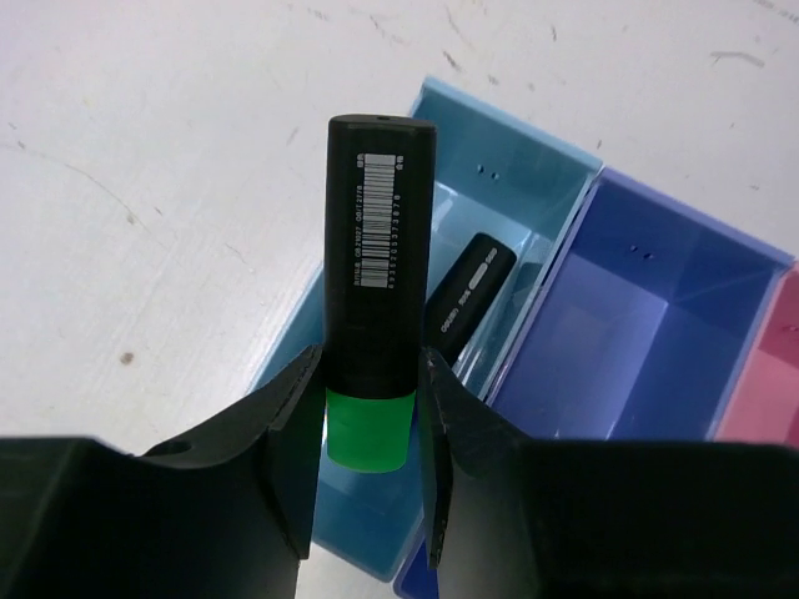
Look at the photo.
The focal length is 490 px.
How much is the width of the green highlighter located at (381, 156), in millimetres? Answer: 27 millimetres
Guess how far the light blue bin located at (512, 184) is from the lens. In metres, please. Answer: 0.219 metres
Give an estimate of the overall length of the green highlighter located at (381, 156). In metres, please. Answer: 0.097 metres
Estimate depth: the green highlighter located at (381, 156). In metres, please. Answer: 0.118 metres
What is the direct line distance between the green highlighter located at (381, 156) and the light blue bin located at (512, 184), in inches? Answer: 4.6 inches
